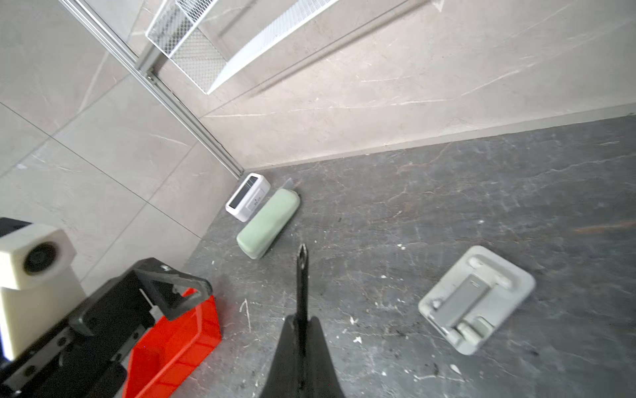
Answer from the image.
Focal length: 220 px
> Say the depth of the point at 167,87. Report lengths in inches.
28.4 in
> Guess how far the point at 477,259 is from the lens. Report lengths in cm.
26.1 cm
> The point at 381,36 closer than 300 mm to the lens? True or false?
false
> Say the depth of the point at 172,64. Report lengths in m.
0.629 m
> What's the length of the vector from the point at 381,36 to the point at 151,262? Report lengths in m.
0.437 m
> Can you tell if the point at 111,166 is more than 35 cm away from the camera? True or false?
true
